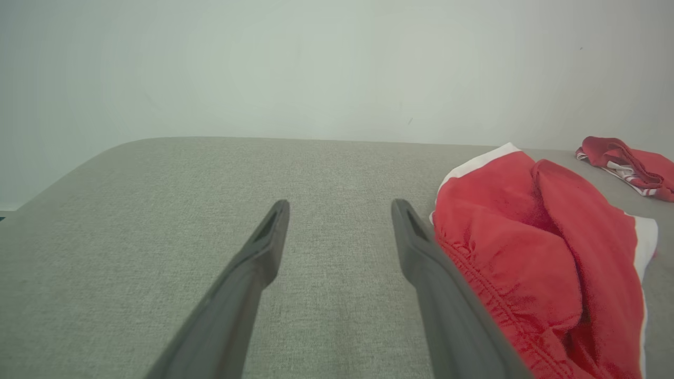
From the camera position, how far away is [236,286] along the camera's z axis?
0.07 m

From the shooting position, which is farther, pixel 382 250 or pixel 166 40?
pixel 166 40

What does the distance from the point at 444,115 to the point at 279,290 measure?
23.39 inches

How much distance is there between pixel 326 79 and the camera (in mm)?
557

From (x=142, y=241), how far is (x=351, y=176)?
232 mm

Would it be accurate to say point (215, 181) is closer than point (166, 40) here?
Yes

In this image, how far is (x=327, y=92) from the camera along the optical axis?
0.57 meters

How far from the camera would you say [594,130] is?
0.68 meters

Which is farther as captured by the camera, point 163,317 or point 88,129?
point 88,129

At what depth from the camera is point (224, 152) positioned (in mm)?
384

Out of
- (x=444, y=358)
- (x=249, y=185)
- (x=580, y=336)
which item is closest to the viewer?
(x=444, y=358)

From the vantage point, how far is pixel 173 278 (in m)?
0.20

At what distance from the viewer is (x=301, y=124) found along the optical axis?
604 millimetres

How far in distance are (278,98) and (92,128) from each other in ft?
1.43

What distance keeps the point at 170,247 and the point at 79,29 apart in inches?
22.60

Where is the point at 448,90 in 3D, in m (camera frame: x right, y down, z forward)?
(0.260, -0.257, 0.592)

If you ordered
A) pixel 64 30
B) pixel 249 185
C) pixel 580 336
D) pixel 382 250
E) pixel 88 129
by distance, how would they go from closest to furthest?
pixel 580 336
pixel 382 250
pixel 249 185
pixel 64 30
pixel 88 129

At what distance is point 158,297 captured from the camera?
18.7 cm

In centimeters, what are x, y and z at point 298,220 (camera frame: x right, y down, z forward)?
(-3.9, 2.0, 25.8)

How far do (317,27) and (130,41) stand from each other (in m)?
0.37

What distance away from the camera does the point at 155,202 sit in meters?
0.27

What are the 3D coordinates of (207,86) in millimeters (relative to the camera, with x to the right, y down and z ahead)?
(-277, -246, 542)

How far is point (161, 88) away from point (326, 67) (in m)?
0.36
